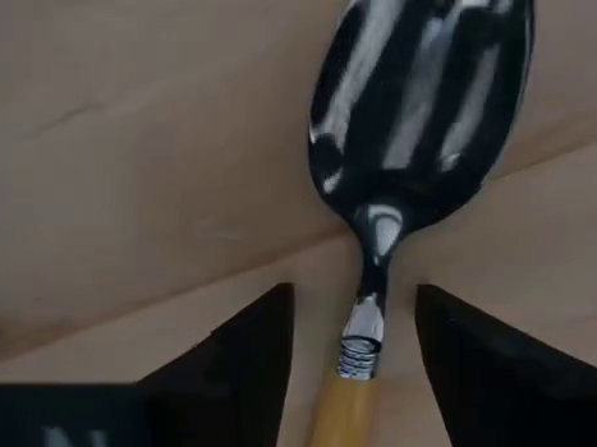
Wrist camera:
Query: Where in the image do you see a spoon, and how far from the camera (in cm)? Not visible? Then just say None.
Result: column 414, row 95, 8 cm
